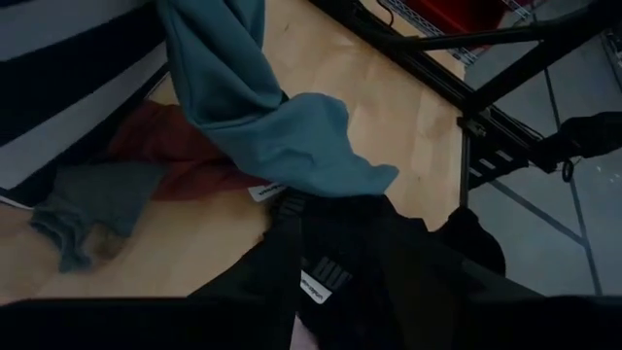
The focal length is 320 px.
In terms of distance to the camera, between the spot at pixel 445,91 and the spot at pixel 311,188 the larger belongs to the spot at pixel 445,91.
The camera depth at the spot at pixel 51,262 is 275 mm.
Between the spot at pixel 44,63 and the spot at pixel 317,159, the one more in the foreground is the spot at pixel 44,63.
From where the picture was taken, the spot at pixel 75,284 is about 275 mm away.
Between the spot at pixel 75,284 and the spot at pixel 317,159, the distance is 250 mm.
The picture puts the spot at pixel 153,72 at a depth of 287 mm.
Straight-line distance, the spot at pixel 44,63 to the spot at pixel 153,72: 150 mm.
